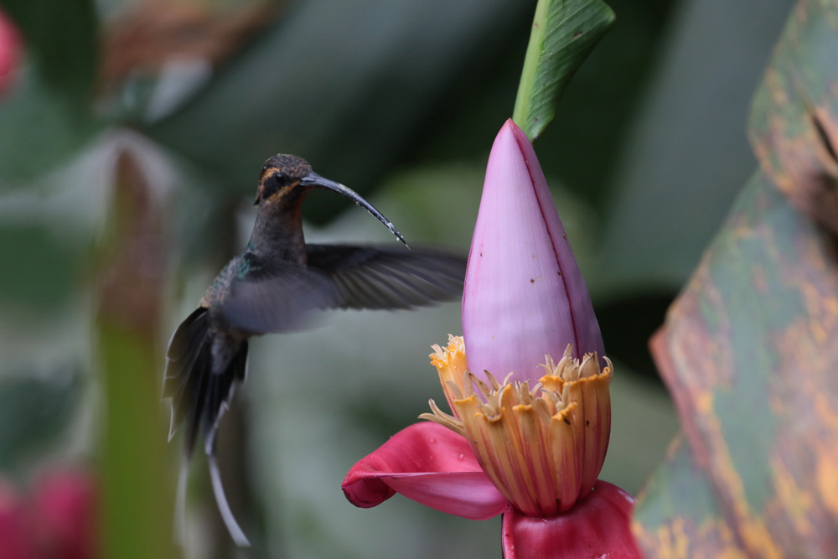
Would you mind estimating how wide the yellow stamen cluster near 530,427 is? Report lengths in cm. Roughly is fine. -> 7 cm
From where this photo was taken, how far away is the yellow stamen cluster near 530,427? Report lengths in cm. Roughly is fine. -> 37 cm
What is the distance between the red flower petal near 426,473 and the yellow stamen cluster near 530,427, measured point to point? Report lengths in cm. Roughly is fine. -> 4 cm
